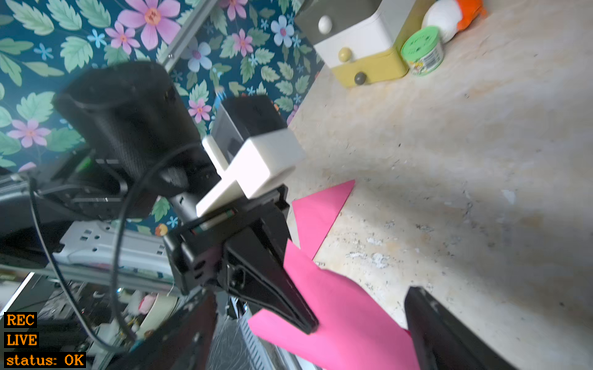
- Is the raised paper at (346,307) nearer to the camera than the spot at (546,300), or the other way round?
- the raised paper at (346,307)
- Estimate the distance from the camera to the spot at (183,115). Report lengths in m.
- 0.156 m
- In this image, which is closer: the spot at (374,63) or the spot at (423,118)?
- the spot at (423,118)
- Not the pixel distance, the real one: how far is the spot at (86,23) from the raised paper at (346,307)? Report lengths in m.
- 0.751 m
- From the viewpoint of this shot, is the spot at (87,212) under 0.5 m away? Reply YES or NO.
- YES
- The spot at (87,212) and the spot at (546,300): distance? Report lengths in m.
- 0.445 m
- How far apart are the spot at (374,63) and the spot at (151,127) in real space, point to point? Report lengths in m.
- 0.467 m
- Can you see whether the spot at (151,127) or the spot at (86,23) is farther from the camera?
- the spot at (86,23)
